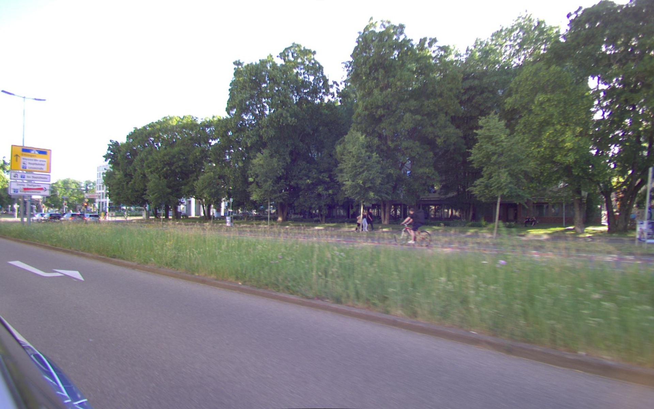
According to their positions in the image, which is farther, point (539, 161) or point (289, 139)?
point (289, 139)

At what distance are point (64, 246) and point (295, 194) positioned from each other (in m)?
28.2

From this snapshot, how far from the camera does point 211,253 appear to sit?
28.1ft

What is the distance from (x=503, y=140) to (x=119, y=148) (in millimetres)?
56029

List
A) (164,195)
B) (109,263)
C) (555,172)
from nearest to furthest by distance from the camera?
(109,263), (555,172), (164,195)

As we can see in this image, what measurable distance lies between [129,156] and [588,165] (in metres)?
55.9

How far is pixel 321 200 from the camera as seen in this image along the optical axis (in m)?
34.7

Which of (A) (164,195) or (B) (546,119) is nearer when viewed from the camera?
(B) (546,119)

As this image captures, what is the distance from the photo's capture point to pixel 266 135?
32600 millimetres

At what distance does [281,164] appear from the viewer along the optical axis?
33068 mm

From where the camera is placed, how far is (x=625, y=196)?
2520cm

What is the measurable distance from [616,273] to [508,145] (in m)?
15.7

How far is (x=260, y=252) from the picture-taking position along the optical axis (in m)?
8.53

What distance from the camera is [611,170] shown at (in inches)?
740

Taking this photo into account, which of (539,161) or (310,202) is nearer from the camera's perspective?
(539,161)

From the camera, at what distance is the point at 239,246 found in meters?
10.0

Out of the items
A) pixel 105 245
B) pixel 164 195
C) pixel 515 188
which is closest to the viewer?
pixel 105 245

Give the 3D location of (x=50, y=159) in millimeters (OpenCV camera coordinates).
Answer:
(-17368, -2706, 21717)

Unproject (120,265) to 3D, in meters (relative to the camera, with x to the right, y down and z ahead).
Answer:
(-5.34, 1.59, 8.98)

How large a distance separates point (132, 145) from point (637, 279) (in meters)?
58.6

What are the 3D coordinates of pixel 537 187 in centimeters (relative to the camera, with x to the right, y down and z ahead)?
(1508, -105, 2378)

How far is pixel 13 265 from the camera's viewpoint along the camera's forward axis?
9604mm

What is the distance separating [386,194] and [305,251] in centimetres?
2296
